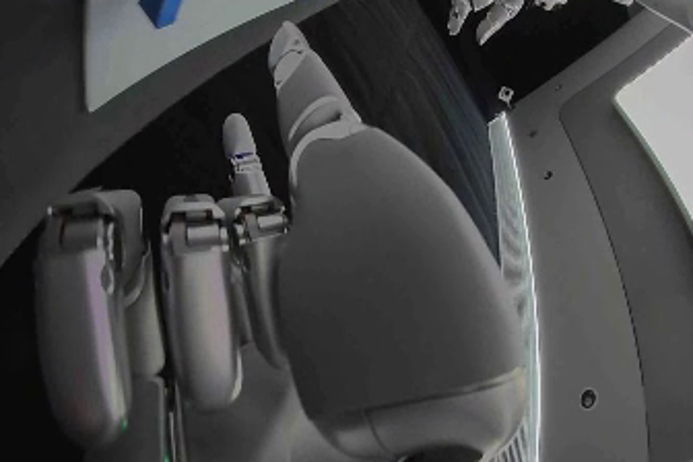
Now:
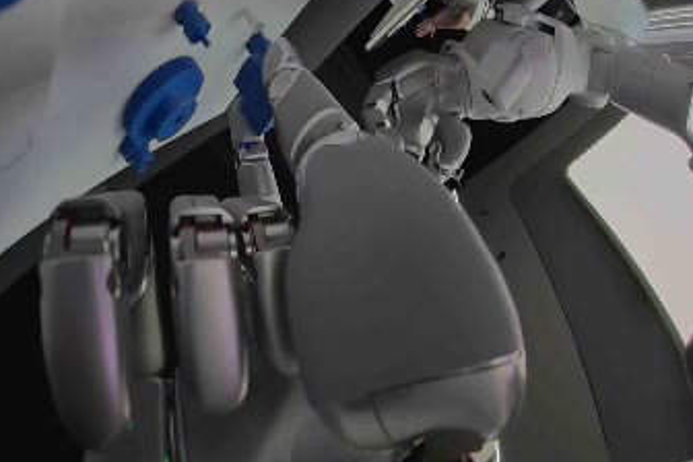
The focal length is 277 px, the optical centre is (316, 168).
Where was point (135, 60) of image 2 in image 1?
out of view
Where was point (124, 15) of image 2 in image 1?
out of view
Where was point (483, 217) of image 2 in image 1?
[532, 137]
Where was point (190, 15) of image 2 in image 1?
out of view
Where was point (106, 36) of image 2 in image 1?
out of view
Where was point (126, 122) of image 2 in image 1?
out of view
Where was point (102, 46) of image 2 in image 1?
out of view
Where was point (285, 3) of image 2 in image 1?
out of view
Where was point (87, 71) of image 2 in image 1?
out of view
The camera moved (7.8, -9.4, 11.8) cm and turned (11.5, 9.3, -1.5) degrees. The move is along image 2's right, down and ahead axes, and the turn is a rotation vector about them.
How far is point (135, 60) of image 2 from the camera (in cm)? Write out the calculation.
In image 1: out of view, so can't triangulate
Depth by eye ≈ 12.2 cm
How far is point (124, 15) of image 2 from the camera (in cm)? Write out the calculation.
In image 1: out of view, so can't triangulate
Depth by eye ≈ 9.3 cm
